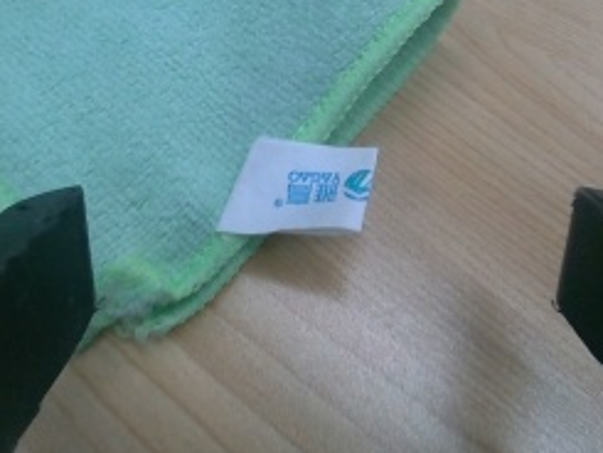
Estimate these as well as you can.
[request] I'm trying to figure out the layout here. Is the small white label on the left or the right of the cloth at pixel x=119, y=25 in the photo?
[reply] right
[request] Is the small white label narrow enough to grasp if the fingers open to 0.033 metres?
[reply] Yes.
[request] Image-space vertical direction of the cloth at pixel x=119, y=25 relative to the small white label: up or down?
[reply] up
